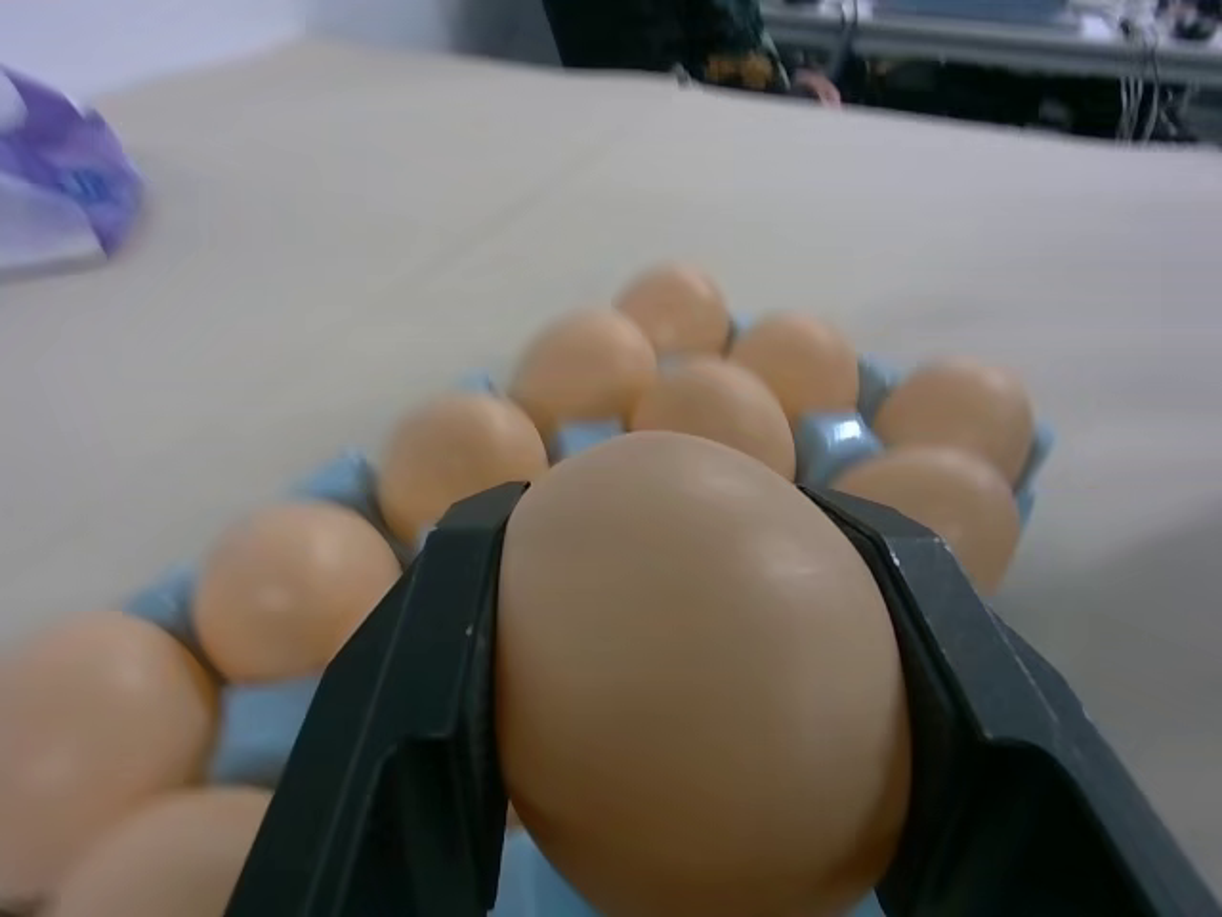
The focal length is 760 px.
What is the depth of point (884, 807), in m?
0.063
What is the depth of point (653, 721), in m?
0.063
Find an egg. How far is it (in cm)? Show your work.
Pixel: (701, 707)
Edges: (497, 674), (900, 674)
Size in the image = 900 − 497 = 403 px
Physical size ≈ 3.6 cm
Depth = focal length × physical size ÷ size in the image = 760 × 3.6 ÷ 403 = 6.8 cm
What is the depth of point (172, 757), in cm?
12.4
